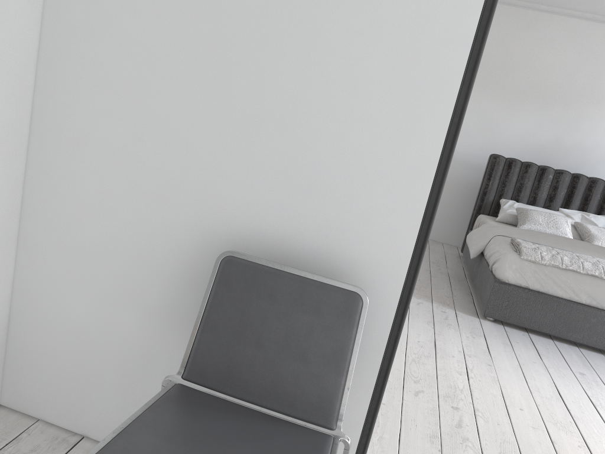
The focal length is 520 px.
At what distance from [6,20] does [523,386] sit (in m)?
2.89

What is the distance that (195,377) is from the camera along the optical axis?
1386 millimetres

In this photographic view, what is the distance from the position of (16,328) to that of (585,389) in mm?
2975

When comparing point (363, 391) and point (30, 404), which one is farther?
point (30, 404)

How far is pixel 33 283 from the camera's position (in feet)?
5.53

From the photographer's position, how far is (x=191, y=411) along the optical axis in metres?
1.26

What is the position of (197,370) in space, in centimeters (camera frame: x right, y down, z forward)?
(-28, 38, 139)

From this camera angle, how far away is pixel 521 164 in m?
5.51

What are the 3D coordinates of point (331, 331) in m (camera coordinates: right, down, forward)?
(0.07, 0.27, 1.34)

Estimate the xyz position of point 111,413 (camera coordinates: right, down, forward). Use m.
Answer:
(-0.62, 0.61, 1.71)

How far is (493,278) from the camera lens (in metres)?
3.83

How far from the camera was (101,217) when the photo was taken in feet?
5.22

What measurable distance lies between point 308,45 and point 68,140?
0.77 metres

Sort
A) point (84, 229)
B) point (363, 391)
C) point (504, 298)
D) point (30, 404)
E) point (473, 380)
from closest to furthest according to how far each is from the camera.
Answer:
point (363, 391)
point (84, 229)
point (30, 404)
point (473, 380)
point (504, 298)

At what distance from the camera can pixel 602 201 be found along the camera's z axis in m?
5.39

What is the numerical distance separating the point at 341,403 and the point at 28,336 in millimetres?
1080

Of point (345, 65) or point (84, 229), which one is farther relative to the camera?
point (84, 229)

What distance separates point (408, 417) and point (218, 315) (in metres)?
1.31

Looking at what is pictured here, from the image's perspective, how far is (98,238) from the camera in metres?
1.60

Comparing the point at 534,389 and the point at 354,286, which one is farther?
the point at 534,389

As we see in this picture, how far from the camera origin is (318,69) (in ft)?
4.51

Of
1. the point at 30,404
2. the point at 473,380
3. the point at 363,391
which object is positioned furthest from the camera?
the point at 473,380

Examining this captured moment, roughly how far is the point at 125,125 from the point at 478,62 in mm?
991
